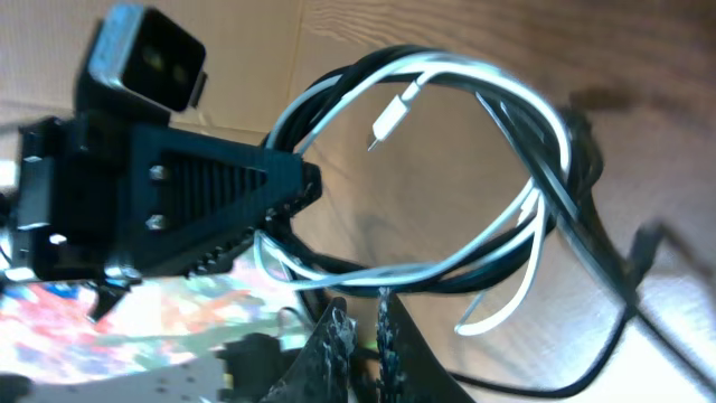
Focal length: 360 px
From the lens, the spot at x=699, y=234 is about 18 cm away.
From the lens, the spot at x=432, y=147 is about 37 cm away.
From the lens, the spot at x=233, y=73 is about 80 cm away.
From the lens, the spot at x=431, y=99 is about 37 cm away.
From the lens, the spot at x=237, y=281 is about 109 cm away.
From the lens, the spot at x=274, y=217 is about 15 cm away.
